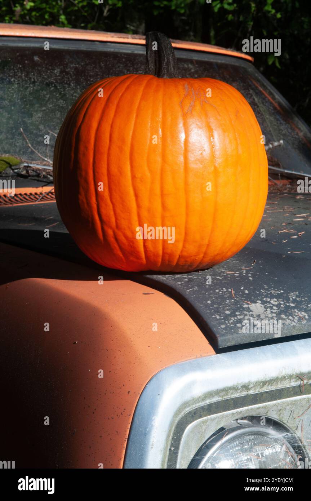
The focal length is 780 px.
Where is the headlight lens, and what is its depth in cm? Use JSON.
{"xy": [249, 447], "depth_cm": 121.3}
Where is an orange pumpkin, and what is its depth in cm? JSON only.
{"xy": [160, 169], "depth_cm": 139.1}
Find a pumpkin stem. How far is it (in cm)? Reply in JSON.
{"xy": [160, 56], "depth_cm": 150.0}
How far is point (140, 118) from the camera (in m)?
1.399
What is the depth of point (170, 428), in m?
1.162
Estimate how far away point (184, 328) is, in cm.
122.8
